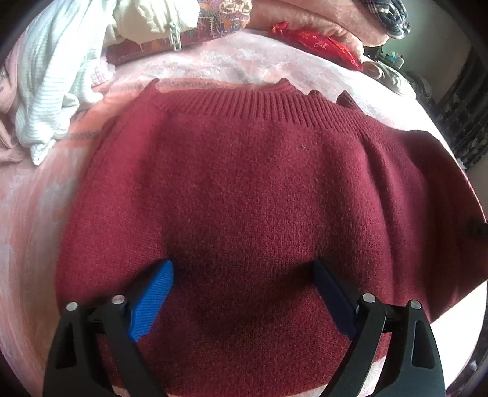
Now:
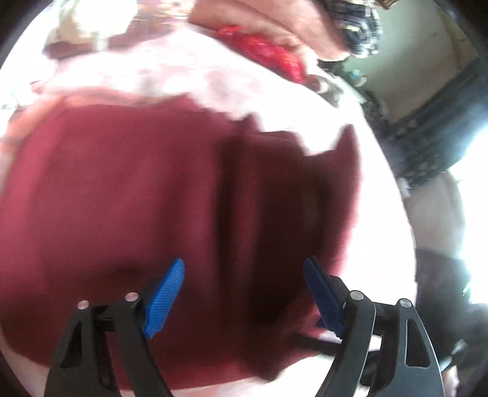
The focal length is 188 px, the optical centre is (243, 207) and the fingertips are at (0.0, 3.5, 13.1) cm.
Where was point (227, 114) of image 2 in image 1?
[324, 98]
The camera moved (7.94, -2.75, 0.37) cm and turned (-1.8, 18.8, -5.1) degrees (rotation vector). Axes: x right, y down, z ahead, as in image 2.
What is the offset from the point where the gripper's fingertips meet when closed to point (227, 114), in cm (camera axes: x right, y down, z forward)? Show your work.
Match in image 1: (324, 98)
Lens distortion: too large to triangulate
Estimated depth ≈ 24.9 cm
Right of the camera ≈ -2.4 cm
Down from the camera ≈ -13.6 cm
From the fingertips = (right, down, depth) - fingertips = (-2.4, -13.6, 24.9) - (0.0, 3.5, 13.1) = (-2.4, -17.1, 11.8) cm
Between the fingers? no
